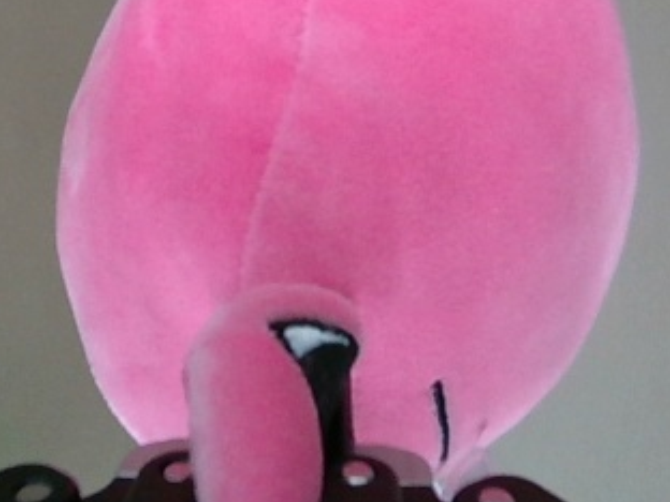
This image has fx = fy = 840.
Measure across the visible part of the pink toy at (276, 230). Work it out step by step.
Physical size ≈ 12.3 cm
Opposite edges: (76, 315), (628, 82)
Size in pixels = √((628 − 76)² + (315 − 82)²) = 599 px
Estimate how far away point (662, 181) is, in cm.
50.7
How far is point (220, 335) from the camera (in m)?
0.124
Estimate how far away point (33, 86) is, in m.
0.531
